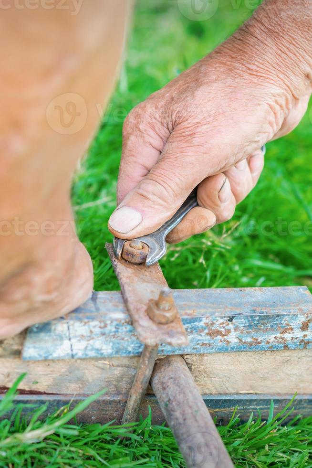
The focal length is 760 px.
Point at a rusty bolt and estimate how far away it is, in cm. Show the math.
Pixel: (162, 308)
Endpoints: (157, 323), (169, 289)
Span in pixels = sqrt((169 - 157)^2 + (323 - 289)^2) = 36 px
True span ≈ 1.6 cm
Distance = focal length * true span / span in pixels = 760 * 1.6 / 36 = 33.8 cm
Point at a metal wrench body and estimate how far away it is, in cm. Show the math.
Pixel: (161, 232)
Endpoints: (118, 258), (264, 147)
Span in pixels = sqrt((264 - 118)^2 + (258 - 147)^2) = 183 px
True span ≈ 9.8 cm
Distance = focal length * true span / span in pixels = 760 * 9.8 / 183 = 40.7 cm
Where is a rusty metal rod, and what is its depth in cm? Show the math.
Pixel: (140, 384)
Endpoints: (127, 423), (152, 346)
Span in pixels = sqrt((152 - 127)^2 + (423 - 346)^2) = 81 px
True span ≈ 4.0 cm
Distance = focal length * true span / span in pixels = 760 * 4.0 / 81 = 37.5 cm
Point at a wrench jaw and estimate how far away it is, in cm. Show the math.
Pixel: (150, 243)
Endpoints: (112, 246), (166, 249)
Span in pixels = sqrt((166 - 112)^2 + (249 - 246)^2) = 54 px
True span ≈ 2.8 cm
Distance = focal length * true span / span in pixels = 760 * 2.8 / 54 = 39.4 cm
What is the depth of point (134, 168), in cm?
44.8
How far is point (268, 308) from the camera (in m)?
0.388
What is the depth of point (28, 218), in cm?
30.9
